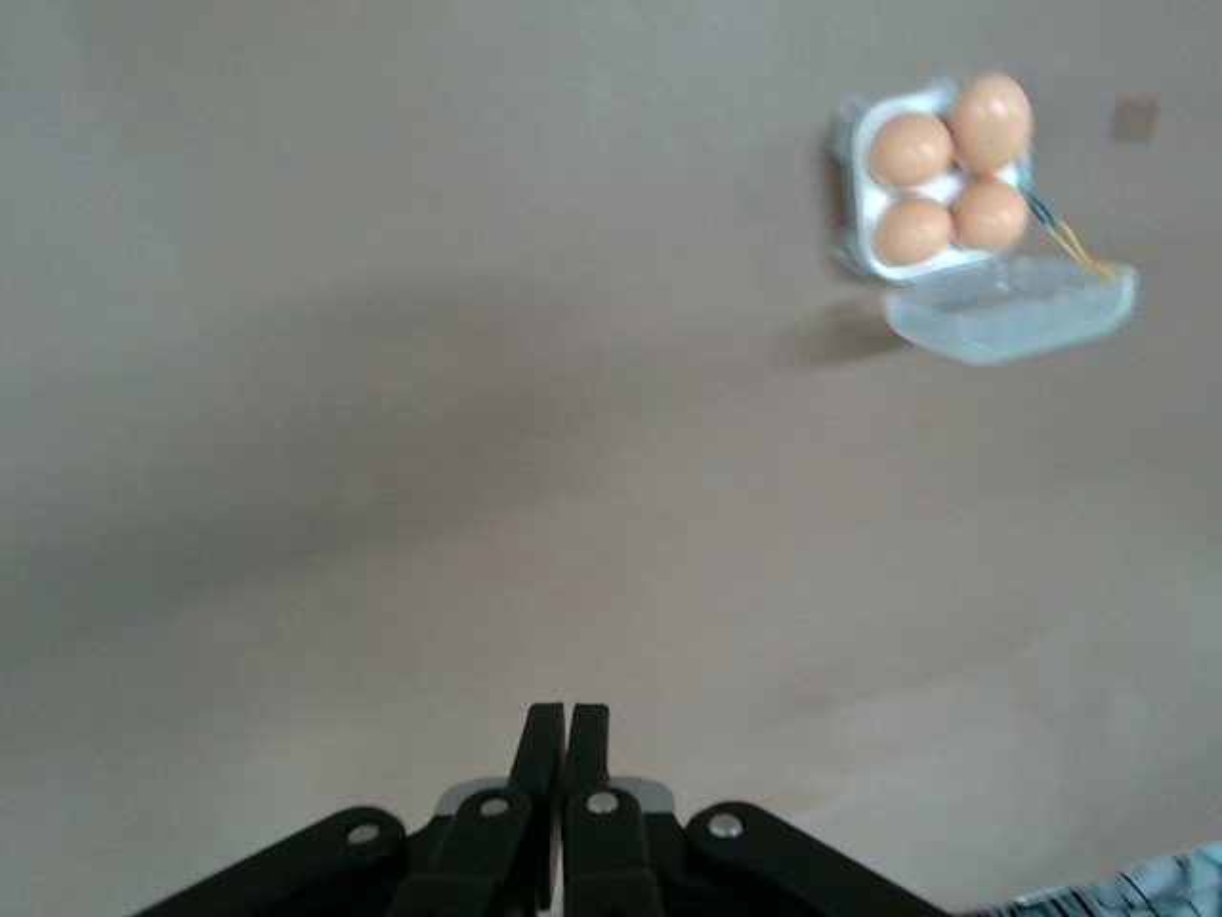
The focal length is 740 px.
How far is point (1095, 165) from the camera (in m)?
0.47
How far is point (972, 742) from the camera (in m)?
0.66
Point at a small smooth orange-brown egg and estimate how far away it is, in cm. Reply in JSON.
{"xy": [913, 228], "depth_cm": 41.9}
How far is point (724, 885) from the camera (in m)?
0.10
